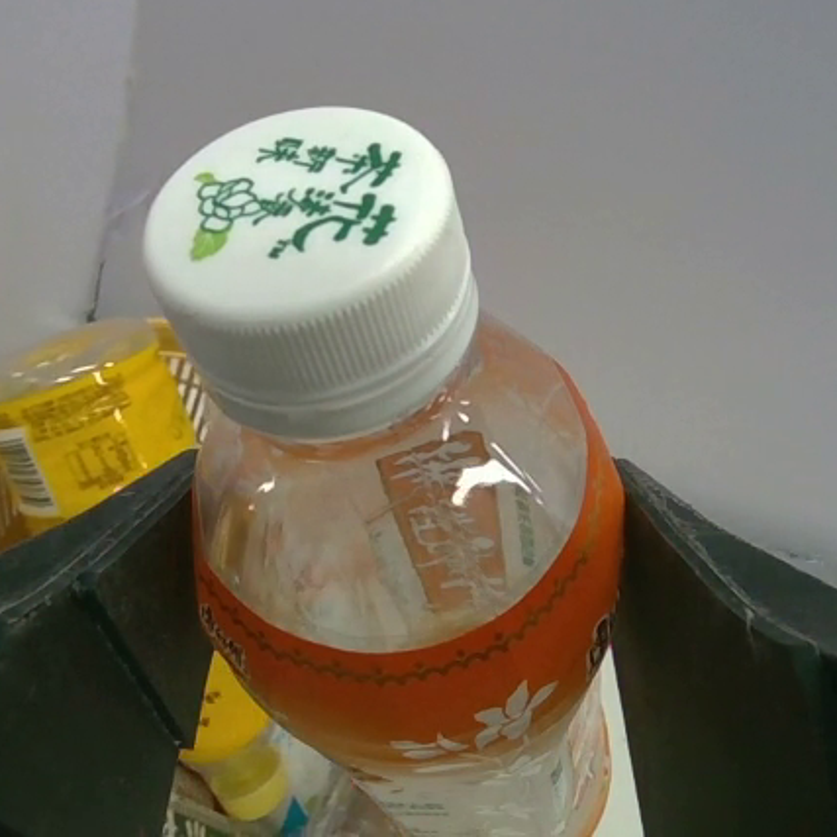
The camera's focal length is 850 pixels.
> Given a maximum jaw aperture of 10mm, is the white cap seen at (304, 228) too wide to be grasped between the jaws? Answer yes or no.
Yes
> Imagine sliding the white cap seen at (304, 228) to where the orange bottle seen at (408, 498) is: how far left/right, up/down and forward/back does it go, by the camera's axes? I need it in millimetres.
10 right; 31 down; 15 forward
